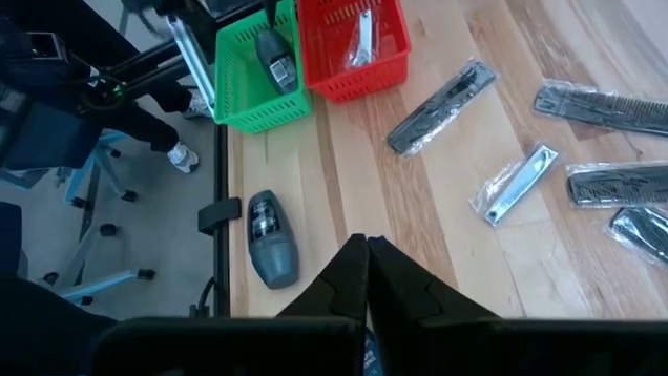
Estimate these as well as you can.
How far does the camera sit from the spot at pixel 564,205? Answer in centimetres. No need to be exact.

I'd say 28 cm.

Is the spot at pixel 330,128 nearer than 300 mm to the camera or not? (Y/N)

N

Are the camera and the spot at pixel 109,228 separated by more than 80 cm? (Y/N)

Y

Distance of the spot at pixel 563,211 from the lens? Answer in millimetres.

Estimated at 280 mm.

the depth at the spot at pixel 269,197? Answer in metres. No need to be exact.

Depth: 0.37 m.

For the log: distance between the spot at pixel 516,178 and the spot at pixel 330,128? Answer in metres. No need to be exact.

Straight line: 0.20 m.

